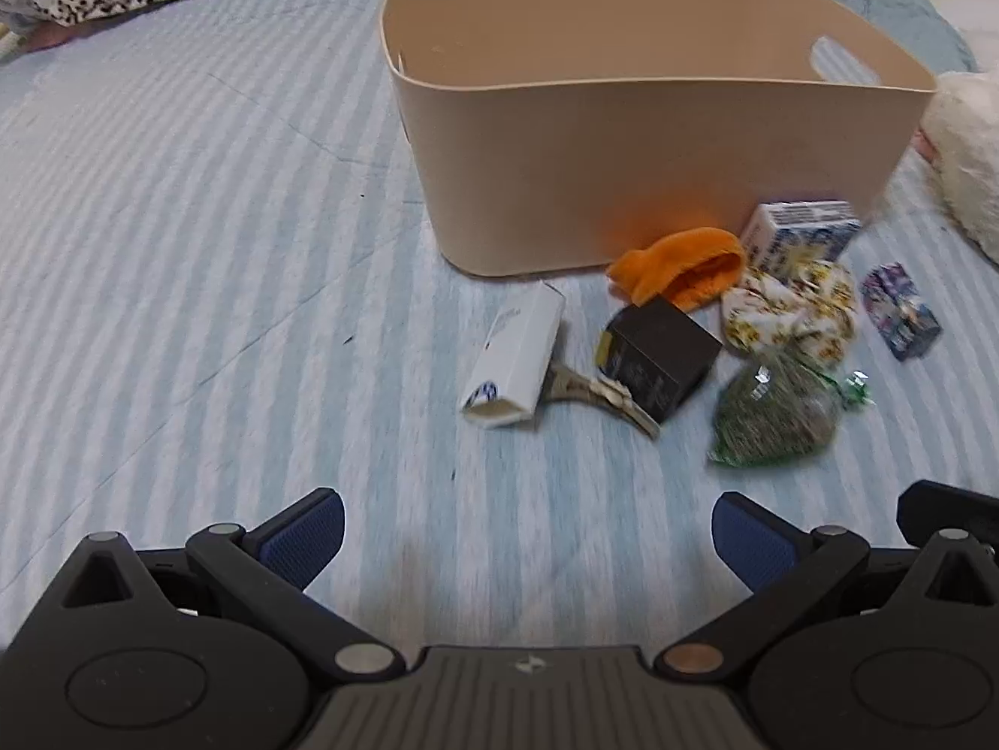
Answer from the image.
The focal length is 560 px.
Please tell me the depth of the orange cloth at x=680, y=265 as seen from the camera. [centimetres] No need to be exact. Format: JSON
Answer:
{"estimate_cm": 25}
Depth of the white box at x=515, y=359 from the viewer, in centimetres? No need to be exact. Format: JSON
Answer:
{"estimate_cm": 22}
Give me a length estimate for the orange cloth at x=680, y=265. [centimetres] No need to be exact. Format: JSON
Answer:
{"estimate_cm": 7}
